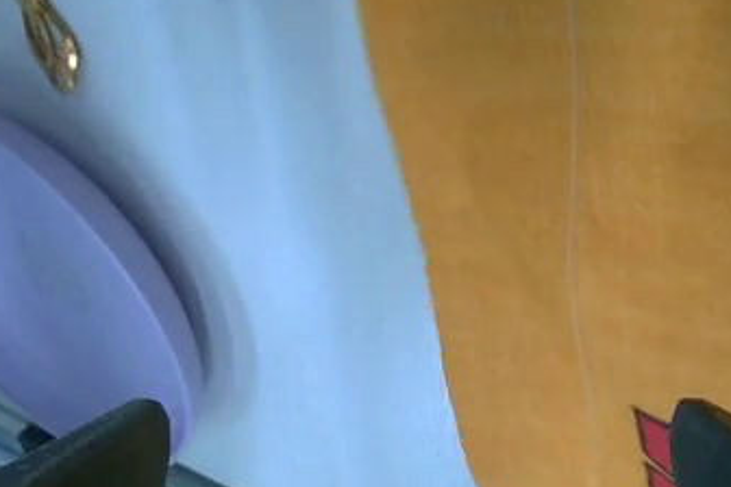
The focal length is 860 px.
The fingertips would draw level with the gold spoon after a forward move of 179 millimeters.
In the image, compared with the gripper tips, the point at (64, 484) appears lower.
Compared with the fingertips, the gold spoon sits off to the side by 132 millimeters to the left.
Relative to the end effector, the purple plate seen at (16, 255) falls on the left.
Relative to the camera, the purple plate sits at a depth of 410 millimeters.
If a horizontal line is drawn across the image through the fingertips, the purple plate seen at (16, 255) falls above it.
